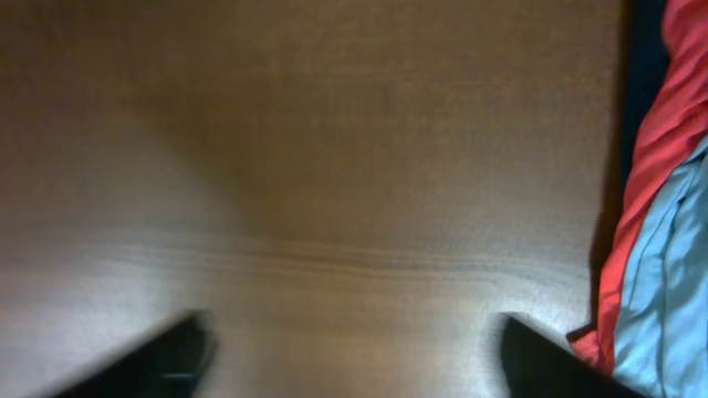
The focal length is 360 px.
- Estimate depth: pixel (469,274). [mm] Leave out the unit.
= 314
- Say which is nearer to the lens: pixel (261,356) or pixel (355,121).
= pixel (355,121)
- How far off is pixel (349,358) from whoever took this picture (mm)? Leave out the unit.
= 347
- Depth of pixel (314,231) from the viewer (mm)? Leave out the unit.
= 323
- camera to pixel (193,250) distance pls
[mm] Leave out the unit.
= 343
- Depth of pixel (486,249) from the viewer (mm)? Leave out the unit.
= 307
